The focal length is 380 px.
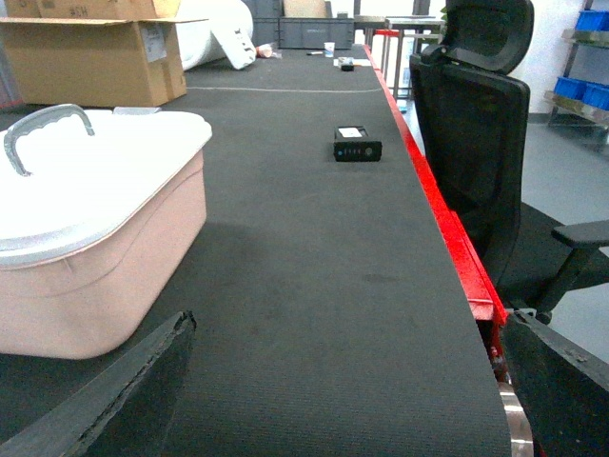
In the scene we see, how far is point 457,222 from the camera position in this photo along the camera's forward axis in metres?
0.620

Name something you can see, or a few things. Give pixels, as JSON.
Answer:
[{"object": "black office chair", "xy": [476, 124]}]

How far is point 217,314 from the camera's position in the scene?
41.1 centimetres

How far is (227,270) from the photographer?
478 mm

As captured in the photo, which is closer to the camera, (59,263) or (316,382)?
(59,263)

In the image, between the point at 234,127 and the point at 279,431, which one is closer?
the point at 279,431

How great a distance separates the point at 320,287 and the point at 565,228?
922 mm

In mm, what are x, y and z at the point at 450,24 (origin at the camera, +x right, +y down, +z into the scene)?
(372, -562, 1001)

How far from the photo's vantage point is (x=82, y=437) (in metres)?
0.063

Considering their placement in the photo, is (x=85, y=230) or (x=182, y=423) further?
(x=182, y=423)

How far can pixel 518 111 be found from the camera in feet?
2.568

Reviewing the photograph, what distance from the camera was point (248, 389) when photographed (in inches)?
13.27

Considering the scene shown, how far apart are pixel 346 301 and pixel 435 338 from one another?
0.102m

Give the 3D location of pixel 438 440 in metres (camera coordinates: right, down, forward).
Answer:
(0.102, 0.163, 0.300)

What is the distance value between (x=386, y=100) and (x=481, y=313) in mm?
1057

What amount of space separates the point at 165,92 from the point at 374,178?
893 millimetres

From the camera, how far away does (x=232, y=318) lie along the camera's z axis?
40.6 centimetres

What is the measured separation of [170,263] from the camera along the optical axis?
0.445 meters
